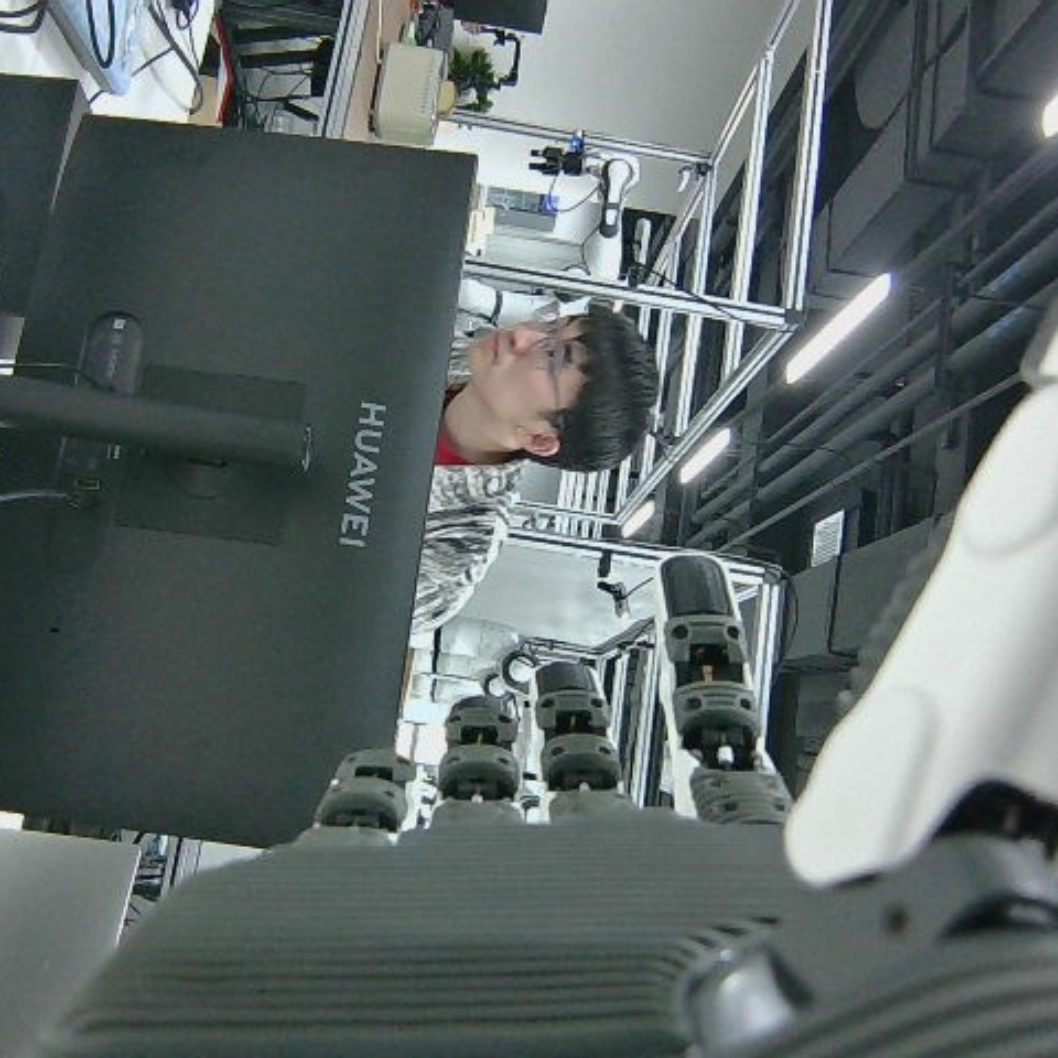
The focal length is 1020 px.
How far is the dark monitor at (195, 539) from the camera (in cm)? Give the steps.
Physical span ≈ 52.4 cm
Opposite edges: (155, 831), (251, 132)
Apparent span = √((251 − 155)² + (831 − 132)²) = 706 px
Distance = focal length × physical span ÷ apparent span = 1020 × 52.4 ÷ 706 = 75.7 cm
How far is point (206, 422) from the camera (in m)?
0.651
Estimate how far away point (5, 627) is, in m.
0.719
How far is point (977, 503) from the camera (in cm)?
8.9
